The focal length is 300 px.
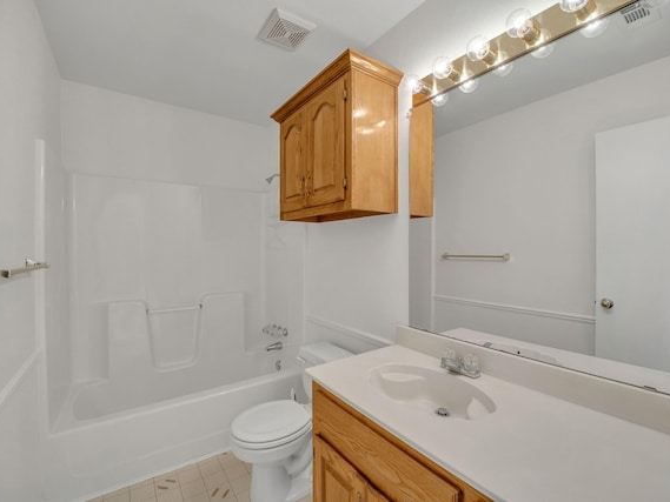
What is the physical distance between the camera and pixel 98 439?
1627mm

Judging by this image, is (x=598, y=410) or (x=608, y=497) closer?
(x=608, y=497)

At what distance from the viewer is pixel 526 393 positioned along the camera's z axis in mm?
979

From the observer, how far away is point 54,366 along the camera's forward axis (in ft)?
5.90

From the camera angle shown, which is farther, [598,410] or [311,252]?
[311,252]

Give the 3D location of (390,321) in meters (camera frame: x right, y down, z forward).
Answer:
(0.30, 0.38, 1.59)

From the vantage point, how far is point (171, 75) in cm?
210

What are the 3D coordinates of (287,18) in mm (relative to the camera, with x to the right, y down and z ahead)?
(-235, -1178, 1523)

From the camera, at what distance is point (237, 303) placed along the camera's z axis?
9.22 ft

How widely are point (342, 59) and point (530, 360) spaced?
1.47 metres

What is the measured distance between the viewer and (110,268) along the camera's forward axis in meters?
2.34

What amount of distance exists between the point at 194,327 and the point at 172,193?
1159 millimetres

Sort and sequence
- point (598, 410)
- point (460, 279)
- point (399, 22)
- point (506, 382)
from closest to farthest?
1. point (598, 410)
2. point (506, 382)
3. point (460, 279)
4. point (399, 22)

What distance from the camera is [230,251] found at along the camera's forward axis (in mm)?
2852

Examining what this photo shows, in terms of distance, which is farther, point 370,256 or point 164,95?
point 164,95

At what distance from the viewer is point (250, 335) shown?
2914 millimetres

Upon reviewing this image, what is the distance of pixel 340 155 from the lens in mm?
1409

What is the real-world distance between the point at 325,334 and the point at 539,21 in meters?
1.95

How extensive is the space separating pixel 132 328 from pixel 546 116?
2.87m

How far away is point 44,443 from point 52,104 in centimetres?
192

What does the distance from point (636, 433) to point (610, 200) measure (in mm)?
646

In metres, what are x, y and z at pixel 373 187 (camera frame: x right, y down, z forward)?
(0.19, -0.31, 1.44)

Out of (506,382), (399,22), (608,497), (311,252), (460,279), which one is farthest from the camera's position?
(311,252)
